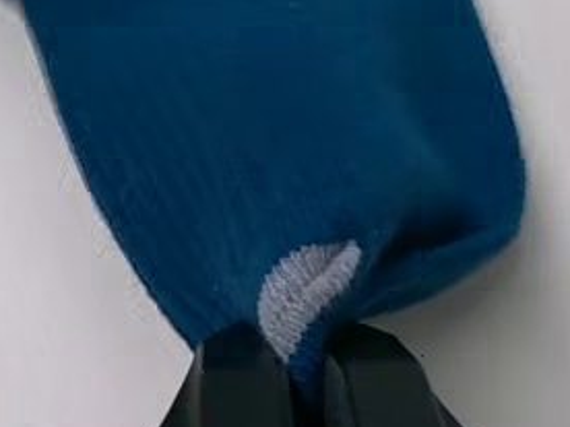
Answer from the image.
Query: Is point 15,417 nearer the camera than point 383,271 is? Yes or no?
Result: No
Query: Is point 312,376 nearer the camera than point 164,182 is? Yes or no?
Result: Yes
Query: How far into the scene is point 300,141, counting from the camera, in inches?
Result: About 4.2 inches
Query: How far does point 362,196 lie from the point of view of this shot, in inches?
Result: About 3.9 inches
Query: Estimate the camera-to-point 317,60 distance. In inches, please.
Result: About 4.6 inches
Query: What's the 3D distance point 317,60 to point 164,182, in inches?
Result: About 1.1 inches
